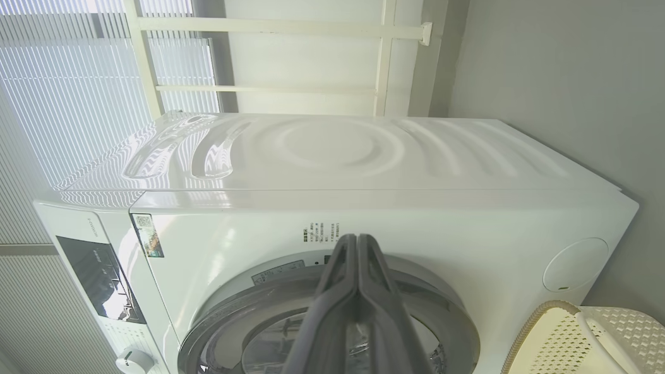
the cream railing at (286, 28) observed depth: 45.2 inches
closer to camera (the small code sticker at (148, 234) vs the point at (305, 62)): The small code sticker at (148, 234)
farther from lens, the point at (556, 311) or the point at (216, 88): The point at (216, 88)
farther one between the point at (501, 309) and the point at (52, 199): The point at (501, 309)
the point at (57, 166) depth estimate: 57.3 inches
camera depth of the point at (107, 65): 50.7 inches
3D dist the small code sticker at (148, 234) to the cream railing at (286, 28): 38.6 inches
